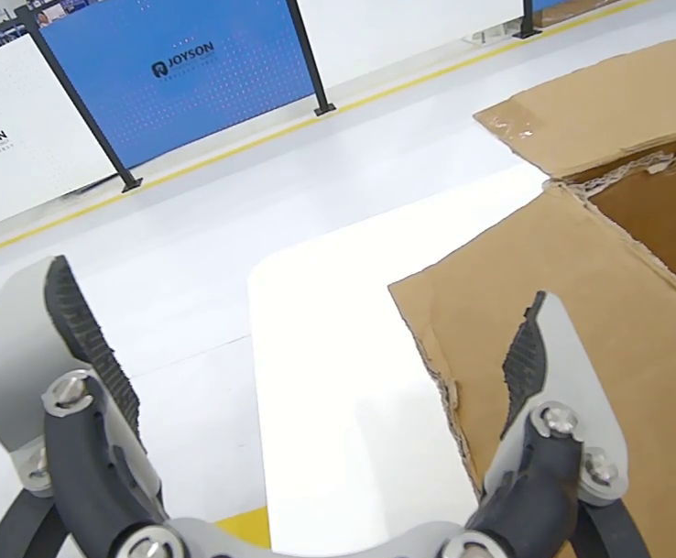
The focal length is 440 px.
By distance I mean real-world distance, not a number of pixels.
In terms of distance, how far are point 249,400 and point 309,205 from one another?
3.351ft

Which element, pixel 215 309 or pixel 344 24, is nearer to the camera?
pixel 215 309

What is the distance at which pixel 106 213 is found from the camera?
2.70 metres

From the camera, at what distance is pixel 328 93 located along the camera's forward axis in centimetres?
298.8

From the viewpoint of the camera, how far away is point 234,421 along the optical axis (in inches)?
52.32

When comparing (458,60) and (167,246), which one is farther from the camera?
(458,60)

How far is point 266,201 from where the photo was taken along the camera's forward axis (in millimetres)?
2236

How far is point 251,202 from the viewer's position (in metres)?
2.27

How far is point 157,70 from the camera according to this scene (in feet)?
8.32

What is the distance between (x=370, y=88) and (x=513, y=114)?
9.551 feet

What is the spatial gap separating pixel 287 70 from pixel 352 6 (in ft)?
1.75

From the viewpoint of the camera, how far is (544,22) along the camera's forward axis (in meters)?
2.93

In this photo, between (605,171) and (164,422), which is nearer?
(605,171)

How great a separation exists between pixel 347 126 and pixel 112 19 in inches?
57.89

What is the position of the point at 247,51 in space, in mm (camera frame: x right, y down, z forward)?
(-547, -1383, 2604)

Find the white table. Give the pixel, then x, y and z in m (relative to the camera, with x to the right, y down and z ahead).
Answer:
(335,402), at (-0.002, 0.108, 0.387)

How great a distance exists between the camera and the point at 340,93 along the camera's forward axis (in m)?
3.03

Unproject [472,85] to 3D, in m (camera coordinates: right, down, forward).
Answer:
(0.785, -1.131, 2.592)
